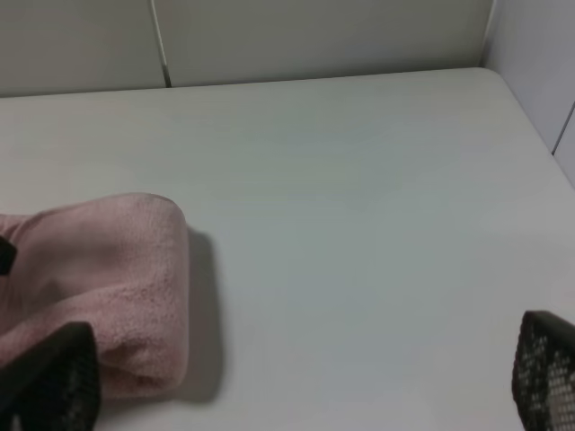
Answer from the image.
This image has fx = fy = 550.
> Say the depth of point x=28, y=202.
around 534 millimetres
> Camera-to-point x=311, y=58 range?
around 696 millimetres
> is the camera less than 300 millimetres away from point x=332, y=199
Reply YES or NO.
NO
